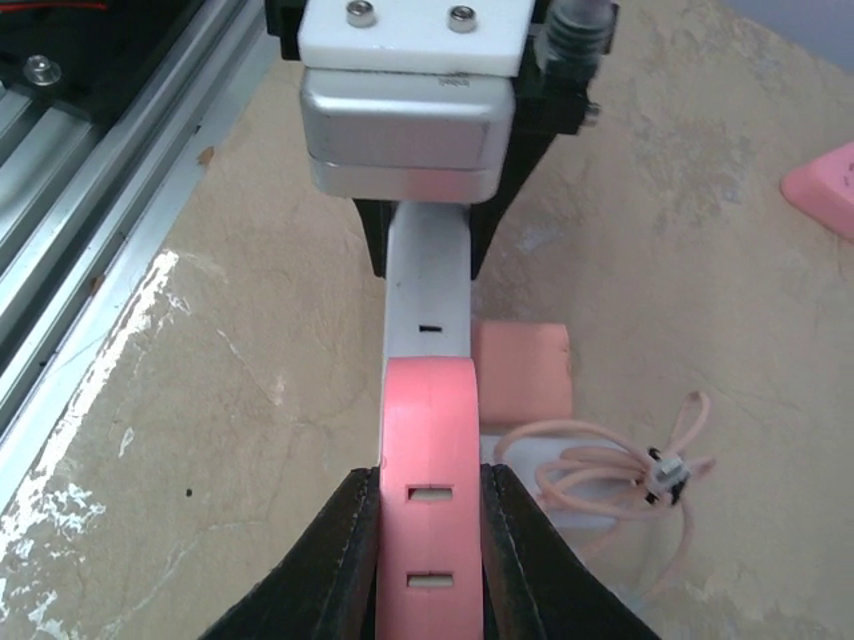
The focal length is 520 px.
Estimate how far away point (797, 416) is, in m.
0.329
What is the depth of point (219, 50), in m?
0.316
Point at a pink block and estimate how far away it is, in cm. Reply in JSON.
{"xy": [429, 566], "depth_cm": 8.3}
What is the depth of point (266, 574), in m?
0.218
